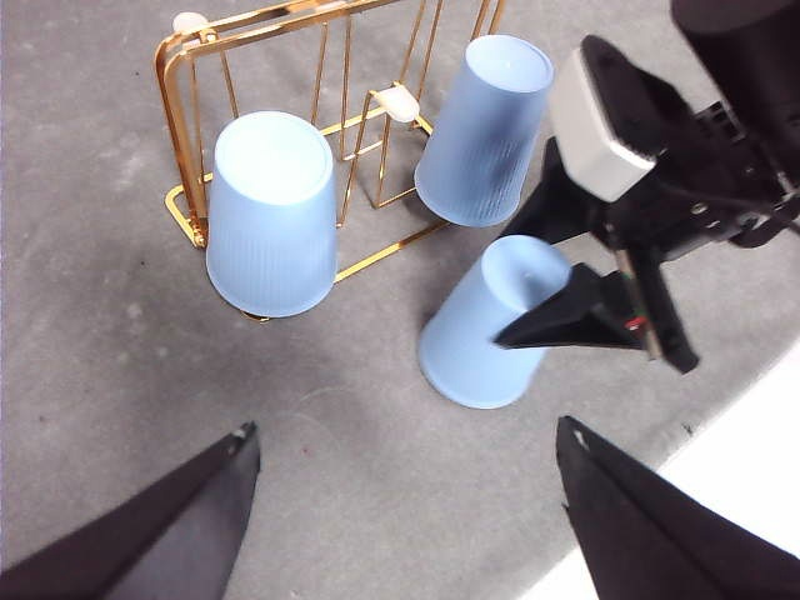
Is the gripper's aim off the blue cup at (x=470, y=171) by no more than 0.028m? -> no
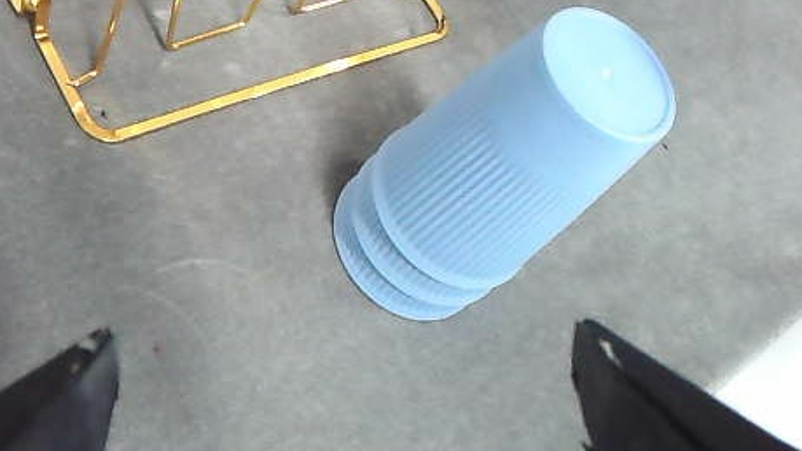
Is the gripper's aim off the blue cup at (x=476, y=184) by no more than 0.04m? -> no
